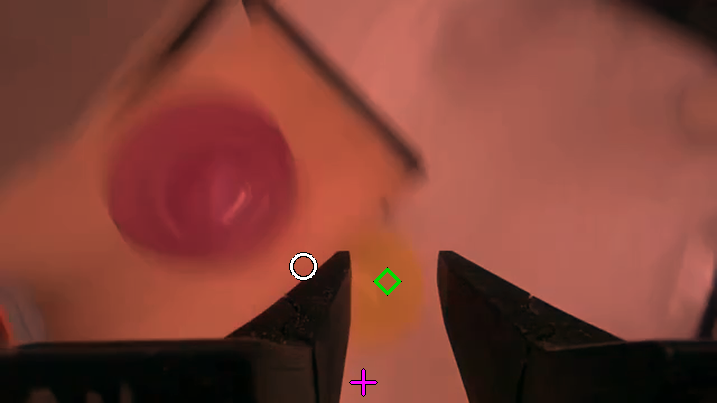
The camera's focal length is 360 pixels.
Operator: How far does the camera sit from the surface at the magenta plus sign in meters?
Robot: 0.46 m
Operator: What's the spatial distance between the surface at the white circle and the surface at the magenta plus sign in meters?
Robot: 0.26 m
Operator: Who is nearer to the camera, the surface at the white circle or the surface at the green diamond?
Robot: the surface at the white circle
